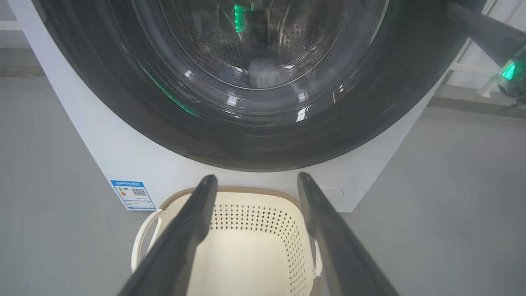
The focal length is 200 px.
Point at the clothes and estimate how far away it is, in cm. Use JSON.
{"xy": [263, 73], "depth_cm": 30.7}
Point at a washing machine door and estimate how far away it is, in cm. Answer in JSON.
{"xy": [123, 103], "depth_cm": 26.2}
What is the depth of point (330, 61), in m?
0.284
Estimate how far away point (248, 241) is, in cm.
45.9
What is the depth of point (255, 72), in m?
0.306
